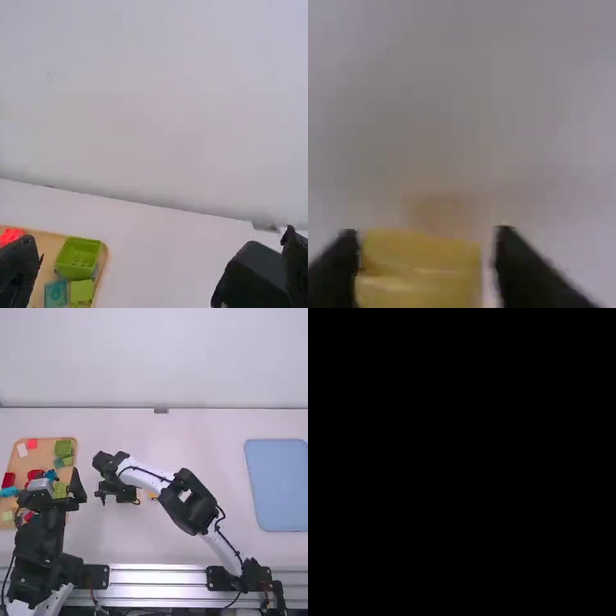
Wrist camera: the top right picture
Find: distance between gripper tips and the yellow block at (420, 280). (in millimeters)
11
